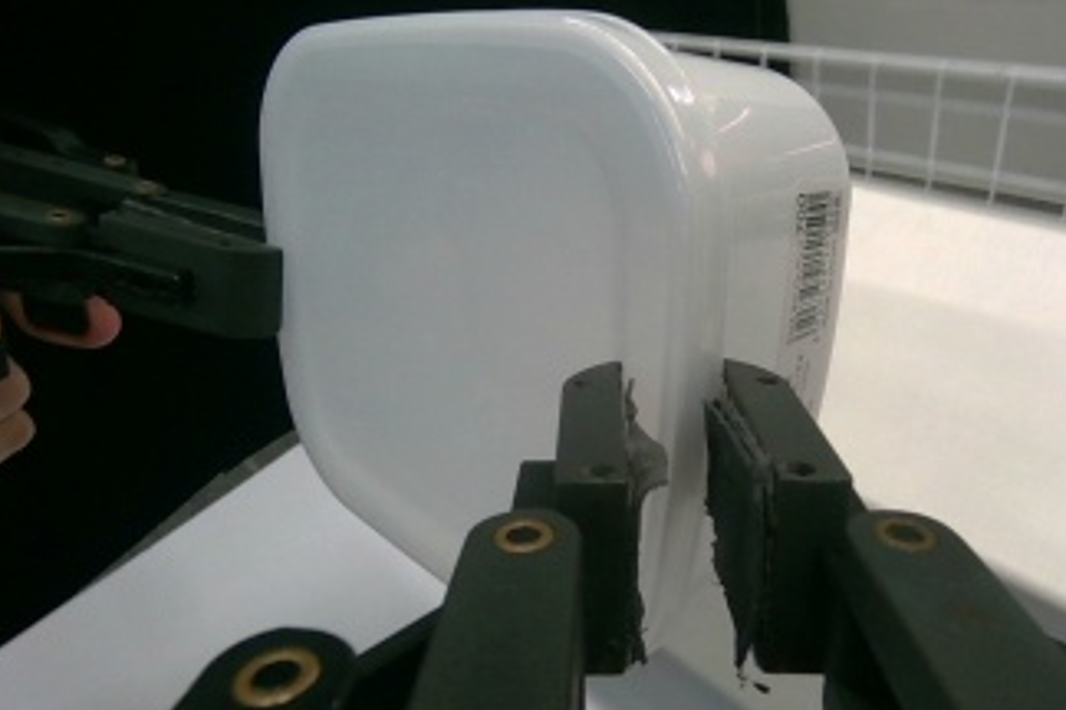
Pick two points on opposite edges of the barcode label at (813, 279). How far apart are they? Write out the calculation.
True size ≈ 3.1 cm
Edges: (809, 338), (820, 190)
Size in pixels = √((820 - 809)² + (338 - 190)²) = 148 px
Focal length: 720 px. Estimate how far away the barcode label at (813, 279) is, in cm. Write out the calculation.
Depth = focal length · true size / size in pixels = 720 · 3.1 / 148 = 15.1 cm
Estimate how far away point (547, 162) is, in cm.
12.0
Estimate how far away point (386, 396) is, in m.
0.188
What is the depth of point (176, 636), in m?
0.447
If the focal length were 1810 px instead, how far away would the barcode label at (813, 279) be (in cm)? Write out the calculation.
Depth = focal length · true size / size in pixels = 1810 · 3.1 / 148 = 37.9 cm
